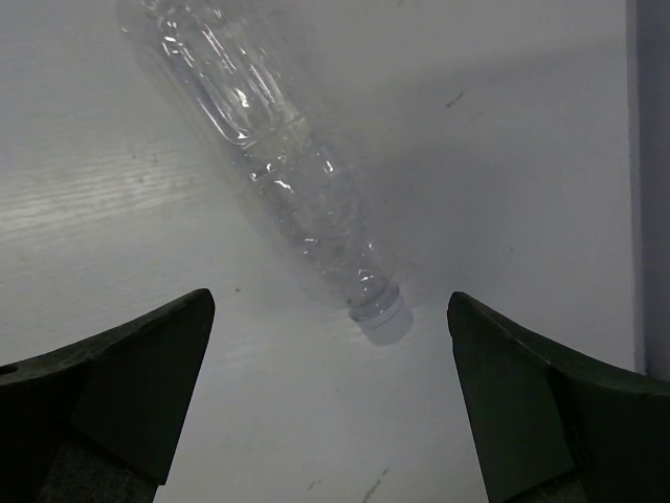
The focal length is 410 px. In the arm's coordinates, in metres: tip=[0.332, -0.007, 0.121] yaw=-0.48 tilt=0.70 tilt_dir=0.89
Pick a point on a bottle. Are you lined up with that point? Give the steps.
Bottle: at (210, 55)
Where the gripper would land if lowered straight down: (309, 250)
Error right in the image ≈ -0.049 m
Error up in the image ≈ 0.105 m
Image right, in the arm's axes = (cos(yaw), sin(yaw)) = (cos(-0.48), sin(-0.48)) = (0.887, -0.462)
Image up, in the arm's axes = (-sin(yaw), cos(yaw)) = (0.462, 0.887)
Move = error right · image right + error up · image up = -0.049 · (0.887, -0.462) + 0.105 · (0.462, 0.887) = (0.005, 0.116) m
Goal = tip + move = (0.332, -0.007) + (0.005, 0.116) = (0.337, 0.109) m
Length of the move = √(0.005² + 0.116²) = 0.116 m
Lined up (within 0.02 m)? 0.116 ≥ 0.02, so no
